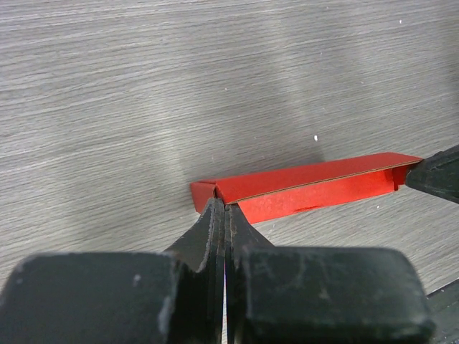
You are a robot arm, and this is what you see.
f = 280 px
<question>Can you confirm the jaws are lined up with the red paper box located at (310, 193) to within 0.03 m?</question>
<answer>nope</answer>
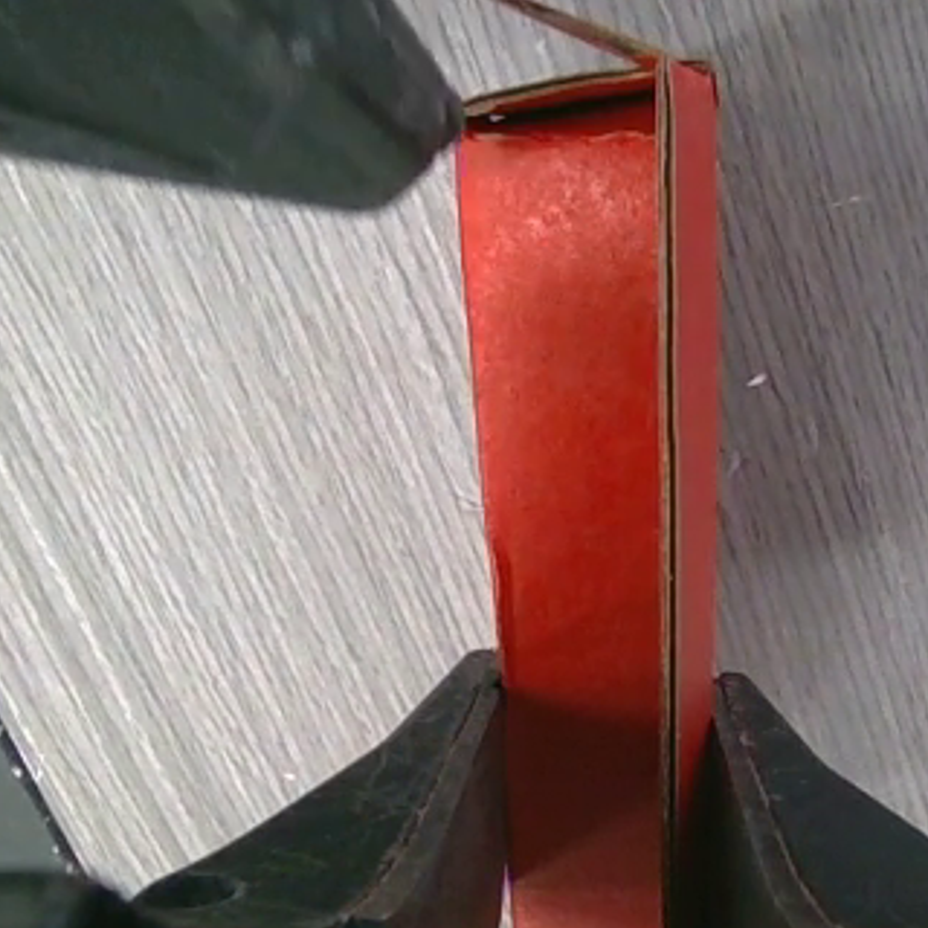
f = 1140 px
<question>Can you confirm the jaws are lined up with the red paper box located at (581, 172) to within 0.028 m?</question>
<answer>nope</answer>
